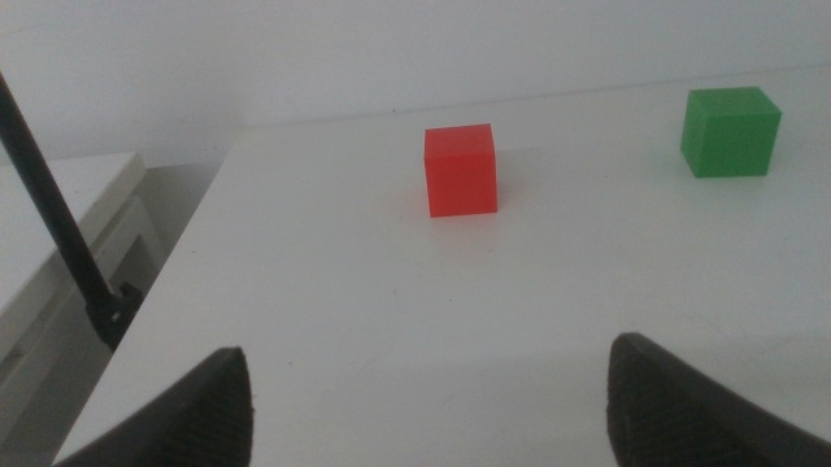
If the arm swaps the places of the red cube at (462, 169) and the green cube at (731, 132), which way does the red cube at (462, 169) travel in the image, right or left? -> right
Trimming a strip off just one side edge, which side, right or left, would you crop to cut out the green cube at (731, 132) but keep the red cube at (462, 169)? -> right
